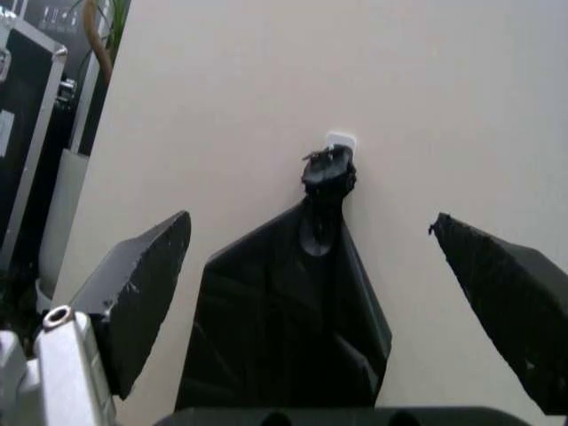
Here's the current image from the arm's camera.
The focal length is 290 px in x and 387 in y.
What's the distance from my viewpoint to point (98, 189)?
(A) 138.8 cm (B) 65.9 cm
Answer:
(B)
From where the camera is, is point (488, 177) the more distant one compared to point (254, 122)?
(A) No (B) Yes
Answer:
(A)
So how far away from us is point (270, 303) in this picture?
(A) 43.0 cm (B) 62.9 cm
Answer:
(A)
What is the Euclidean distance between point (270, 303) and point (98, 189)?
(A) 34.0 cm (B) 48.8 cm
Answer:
(B)
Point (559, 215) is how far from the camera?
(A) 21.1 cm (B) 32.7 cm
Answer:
(B)
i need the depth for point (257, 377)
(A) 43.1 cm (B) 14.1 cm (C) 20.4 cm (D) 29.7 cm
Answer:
(A)
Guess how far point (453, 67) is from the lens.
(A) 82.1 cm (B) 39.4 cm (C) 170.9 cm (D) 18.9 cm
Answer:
(B)
